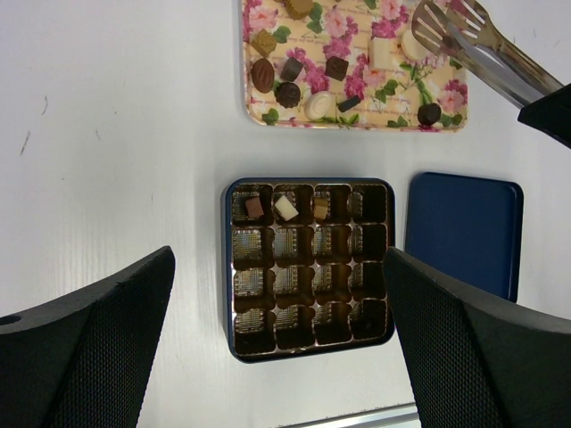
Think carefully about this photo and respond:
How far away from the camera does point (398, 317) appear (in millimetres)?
134

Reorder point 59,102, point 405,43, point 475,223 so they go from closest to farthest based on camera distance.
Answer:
point 59,102
point 405,43
point 475,223

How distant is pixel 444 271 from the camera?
0.47m

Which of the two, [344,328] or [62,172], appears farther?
[344,328]

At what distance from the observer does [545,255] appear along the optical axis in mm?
517

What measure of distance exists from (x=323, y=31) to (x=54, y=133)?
31.1 centimetres

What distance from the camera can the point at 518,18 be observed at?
49.5cm

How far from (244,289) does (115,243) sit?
0.463ft

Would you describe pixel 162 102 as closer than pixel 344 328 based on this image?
Yes

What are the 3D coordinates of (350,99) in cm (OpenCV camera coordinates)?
(7.5, -13.8, 41.3)

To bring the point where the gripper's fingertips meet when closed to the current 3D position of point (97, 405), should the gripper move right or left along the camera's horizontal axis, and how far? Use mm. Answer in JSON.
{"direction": "left", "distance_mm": 46}

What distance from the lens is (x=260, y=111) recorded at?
393 millimetres

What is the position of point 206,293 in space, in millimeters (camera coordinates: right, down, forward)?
(-88, 85, 382)

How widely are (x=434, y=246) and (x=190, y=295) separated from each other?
0.32 meters

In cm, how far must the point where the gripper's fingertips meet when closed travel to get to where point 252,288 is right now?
24.9

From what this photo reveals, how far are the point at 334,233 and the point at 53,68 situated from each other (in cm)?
33.2

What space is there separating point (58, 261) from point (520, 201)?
582mm

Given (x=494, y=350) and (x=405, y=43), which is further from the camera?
(x=405, y=43)

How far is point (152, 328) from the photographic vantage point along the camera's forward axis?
0.12 meters

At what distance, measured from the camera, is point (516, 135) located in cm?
49.7

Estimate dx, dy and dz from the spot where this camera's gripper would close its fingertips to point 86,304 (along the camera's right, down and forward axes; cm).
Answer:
(-4.8, 0.4, -6.1)

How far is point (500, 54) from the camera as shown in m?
0.31

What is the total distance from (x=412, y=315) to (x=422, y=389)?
23 millimetres

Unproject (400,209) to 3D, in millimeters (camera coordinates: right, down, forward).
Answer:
(145, -7, 447)

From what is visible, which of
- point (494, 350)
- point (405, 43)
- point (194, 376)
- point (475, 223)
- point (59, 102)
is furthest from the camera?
point (475, 223)

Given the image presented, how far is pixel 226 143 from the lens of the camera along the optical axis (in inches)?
15.11

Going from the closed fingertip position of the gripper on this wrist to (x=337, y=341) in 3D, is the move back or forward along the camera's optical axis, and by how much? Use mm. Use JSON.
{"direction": "forward", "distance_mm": 222}
